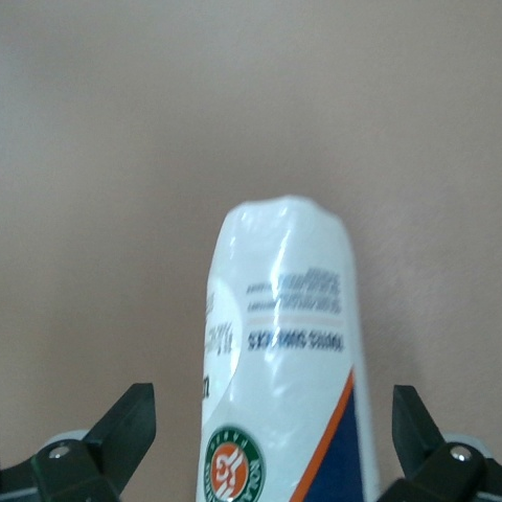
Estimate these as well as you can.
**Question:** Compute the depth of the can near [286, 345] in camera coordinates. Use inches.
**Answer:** approx. 5.9 inches

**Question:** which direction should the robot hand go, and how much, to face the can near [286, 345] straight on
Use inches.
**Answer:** 0.2 inches right, 1.2 inches up

